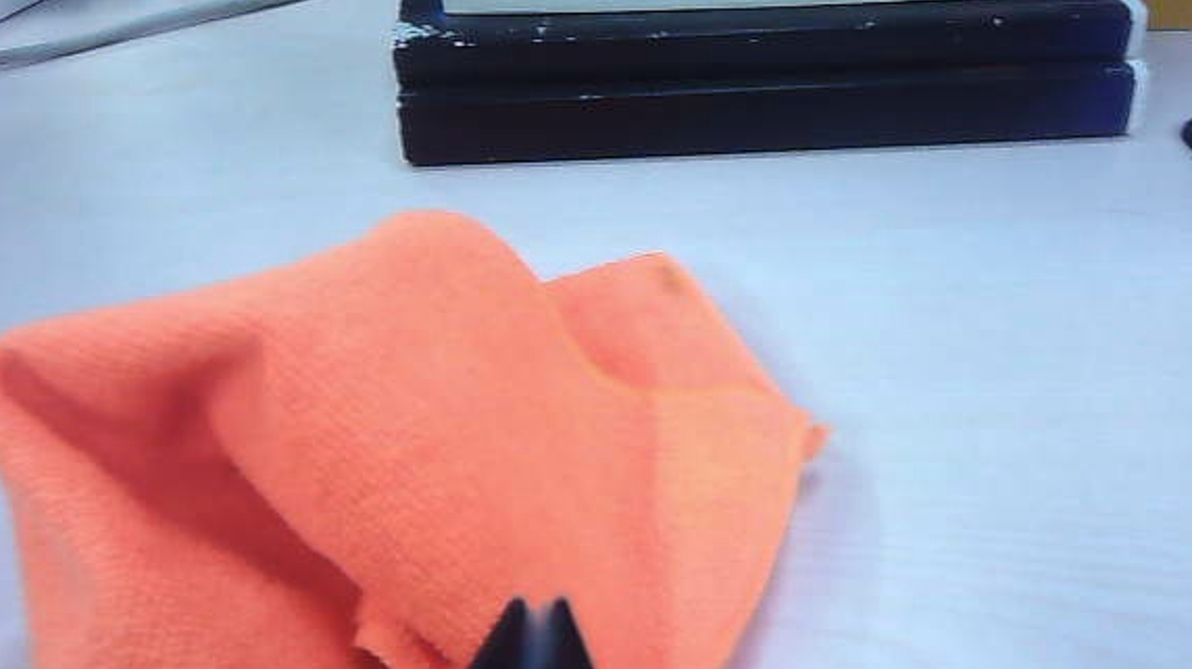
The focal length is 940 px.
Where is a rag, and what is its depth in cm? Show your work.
Location: (384, 476)
Edge pixels: (1, 479), (799, 479)
Apparent span = 799 - 1 = 798 px
Real span ≈ 16.8 cm
Depth = focal length × real span / apparent span = 940 × 16.8 / 798 = 19.8 cm
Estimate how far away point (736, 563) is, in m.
0.214
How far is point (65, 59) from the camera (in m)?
0.461
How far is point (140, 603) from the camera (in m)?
0.172
